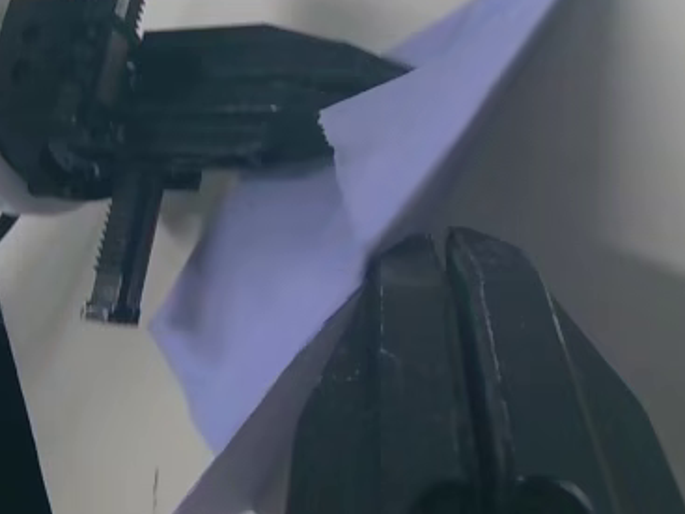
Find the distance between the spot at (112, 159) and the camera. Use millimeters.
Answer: 175 millimetres
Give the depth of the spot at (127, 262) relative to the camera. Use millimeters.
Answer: 181 millimetres
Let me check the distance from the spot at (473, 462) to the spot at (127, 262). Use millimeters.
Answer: 135 millimetres
